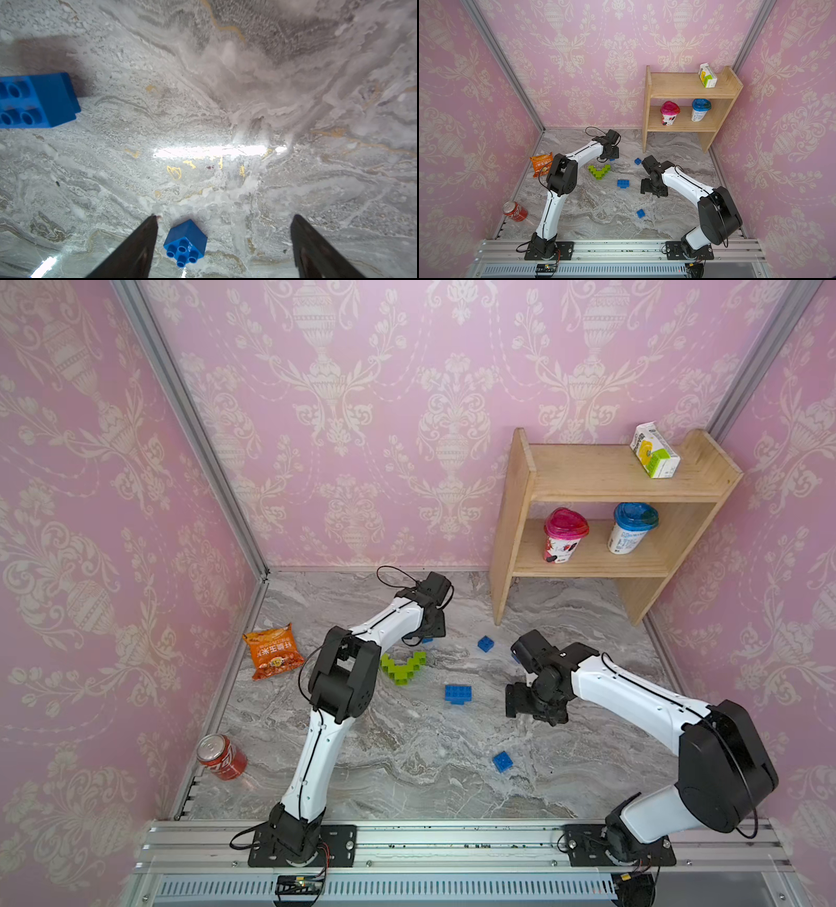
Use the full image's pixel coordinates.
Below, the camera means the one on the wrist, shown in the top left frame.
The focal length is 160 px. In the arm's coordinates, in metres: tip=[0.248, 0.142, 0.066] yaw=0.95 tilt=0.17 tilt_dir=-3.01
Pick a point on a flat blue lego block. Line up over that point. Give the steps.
Flat blue lego block: at (34, 100)
Spot straight below the gripper: (230, 168)
Gap right in the picture ≈ -0.121 m
Gap up in the picture ≈ 0.062 m
Picture right, in the arm's axes = (cos(yaw), sin(yaw)) = (cos(0.95), sin(0.95)) = (0.582, 0.813)
Picture up, in the arm's axes = (-sin(yaw), cos(yaw)) = (-0.813, 0.582)
Move = gap right × picture right + gap up × picture up = -0.121 × (0.582, 0.813) + 0.062 × (-0.813, 0.582) = (-0.121, -0.062) m
Target = tip + move = (0.248, 0.142) + (-0.121, -0.062) = (0.127, 0.080) m
Distance to move = √((-0.121)² + (-0.062)²) = 0.136 m
Already lined up (within 0.02 m)? 0.136 ≥ 0.02, so no
